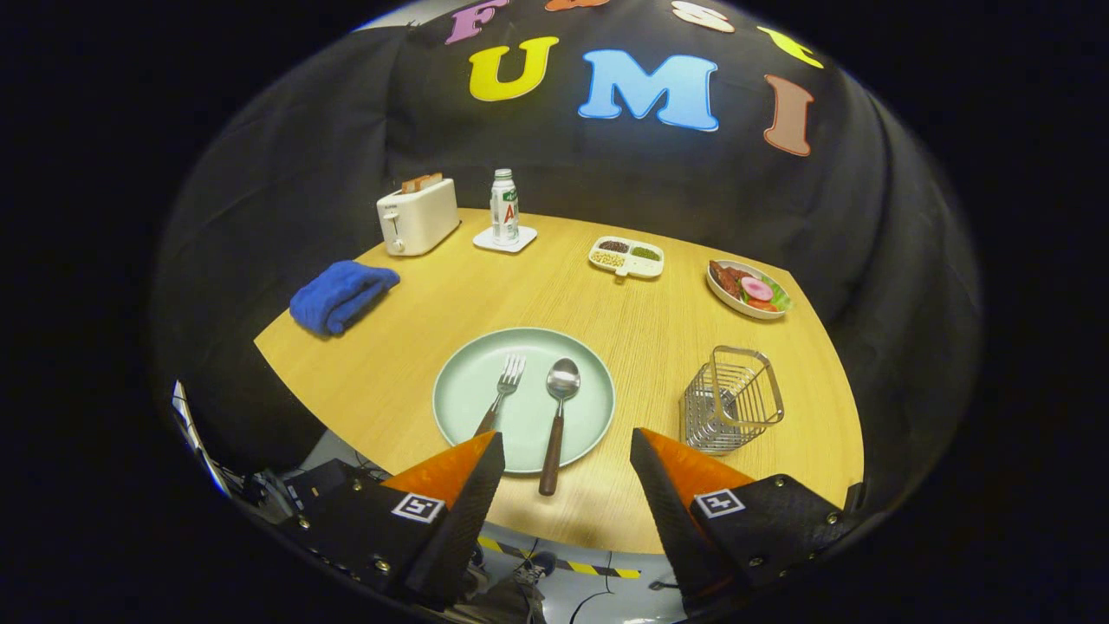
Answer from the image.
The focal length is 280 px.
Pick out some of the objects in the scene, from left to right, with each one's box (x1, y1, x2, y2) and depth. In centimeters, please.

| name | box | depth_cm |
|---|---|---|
| blue towel | [289, 261, 399, 336] | 36.4 |
| white toaster | [377, 179, 460, 256] | 53.9 |
| light green plate | [432, 328, 615, 474] | 32.4 |
| fork | [474, 354, 526, 437] | 33.3 |
| white bottle | [490, 168, 519, 246] | 57.6 |
| spoon with wooden handle | [539, 358, 580, 496] | 33.5 |
| white divided dish | [588, 236, 665, 278] | 56.3 |
| metal wire basket | [679, 346, 784, 455] | 29.6 |

